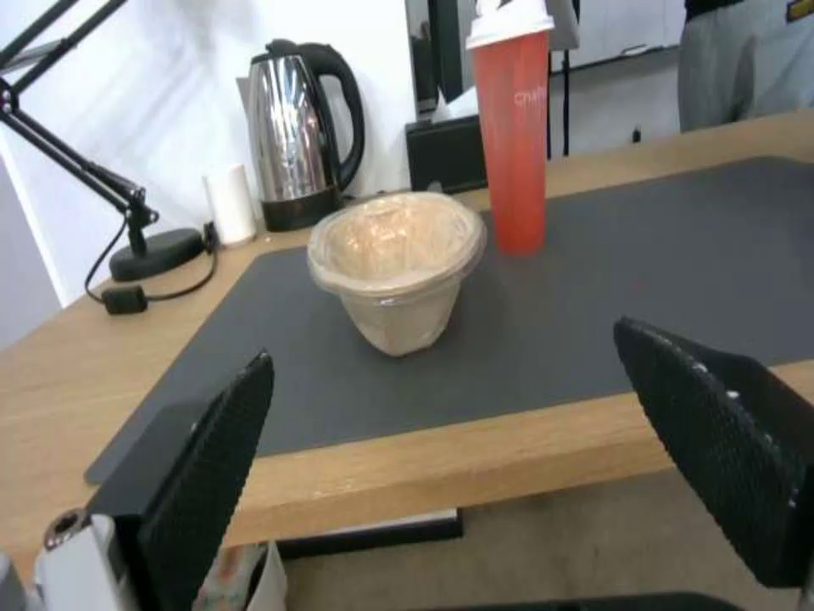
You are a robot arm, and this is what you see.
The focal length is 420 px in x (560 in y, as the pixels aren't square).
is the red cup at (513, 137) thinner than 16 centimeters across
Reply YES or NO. YES
